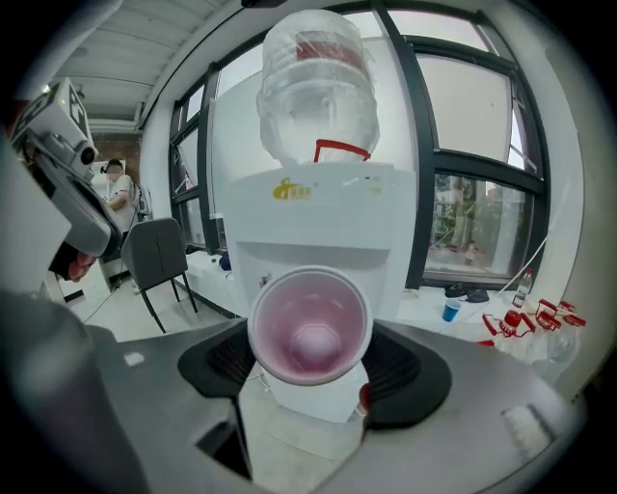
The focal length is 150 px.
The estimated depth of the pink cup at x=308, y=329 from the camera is 3.7 in.
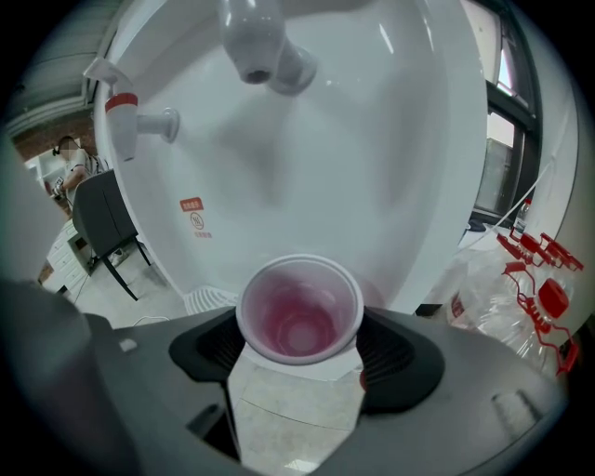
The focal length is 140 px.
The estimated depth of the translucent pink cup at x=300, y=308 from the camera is 3.8 in.
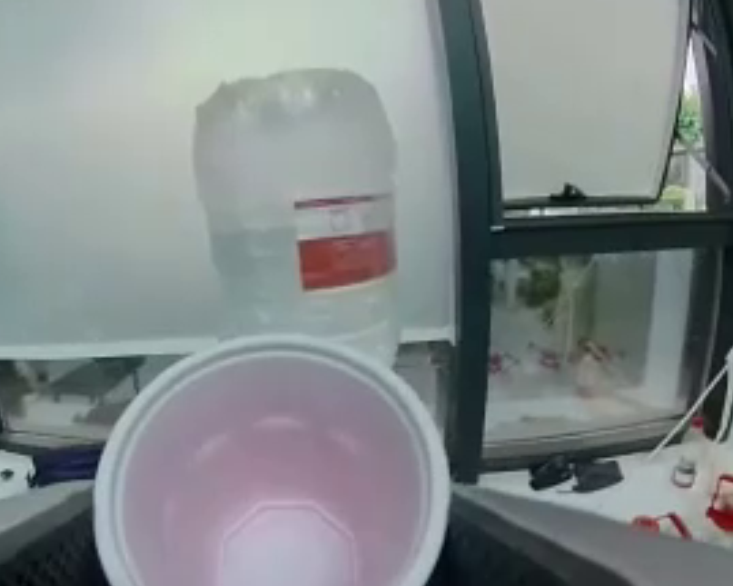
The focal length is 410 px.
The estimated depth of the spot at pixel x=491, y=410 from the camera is 50.7 in.
